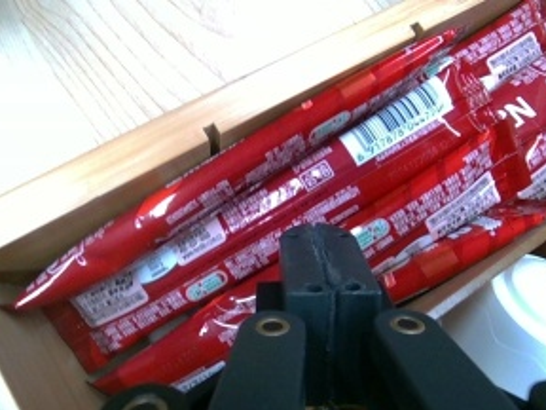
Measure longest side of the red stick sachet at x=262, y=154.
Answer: 14.5 cm.
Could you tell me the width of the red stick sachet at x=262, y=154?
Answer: 1.1 cm.
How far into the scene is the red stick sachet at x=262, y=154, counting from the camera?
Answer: 10.9 cm.
